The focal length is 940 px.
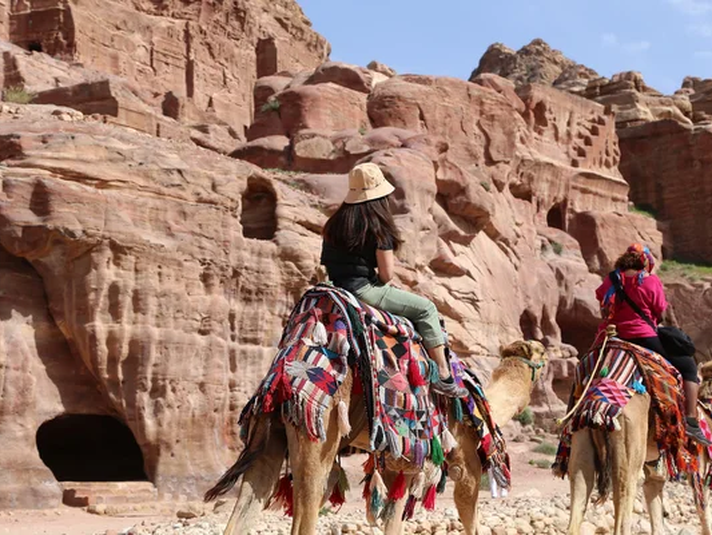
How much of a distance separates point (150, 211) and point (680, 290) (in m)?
27.3

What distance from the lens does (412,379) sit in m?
6.54

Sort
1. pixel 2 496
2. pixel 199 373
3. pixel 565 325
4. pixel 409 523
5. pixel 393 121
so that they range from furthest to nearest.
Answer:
pixel 565 325 → pixel 393 121 → pixel 199 373 → pixel 2 496 → pixel 409 523

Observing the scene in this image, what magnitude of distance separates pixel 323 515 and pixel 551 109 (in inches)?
1233

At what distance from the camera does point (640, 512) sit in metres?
13.8

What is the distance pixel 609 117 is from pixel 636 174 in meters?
4.95

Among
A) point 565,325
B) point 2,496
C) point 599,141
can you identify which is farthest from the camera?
point 599,141

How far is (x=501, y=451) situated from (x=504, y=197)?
2411 centimetres

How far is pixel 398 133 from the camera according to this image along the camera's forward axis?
25.9 metres

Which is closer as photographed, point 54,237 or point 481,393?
point 481,393

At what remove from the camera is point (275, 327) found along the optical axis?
18.3m

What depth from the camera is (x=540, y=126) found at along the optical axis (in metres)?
40.4

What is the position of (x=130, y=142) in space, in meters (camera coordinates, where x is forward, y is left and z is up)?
(17.04, 4.07, 2.25)

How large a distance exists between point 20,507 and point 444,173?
15199 mm

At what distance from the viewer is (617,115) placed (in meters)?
49.8

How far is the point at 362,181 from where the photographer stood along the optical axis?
6.76 metres

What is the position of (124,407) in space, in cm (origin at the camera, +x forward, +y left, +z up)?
(1609, 394, -238)

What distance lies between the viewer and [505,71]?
7528 cm

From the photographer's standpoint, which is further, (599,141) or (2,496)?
(599,141)

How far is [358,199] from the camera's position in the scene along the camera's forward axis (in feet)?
22.1

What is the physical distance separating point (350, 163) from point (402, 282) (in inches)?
175

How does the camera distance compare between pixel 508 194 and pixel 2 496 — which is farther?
pixel 508 194

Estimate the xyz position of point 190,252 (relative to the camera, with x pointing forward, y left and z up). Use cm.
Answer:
(1685, 296, 27)
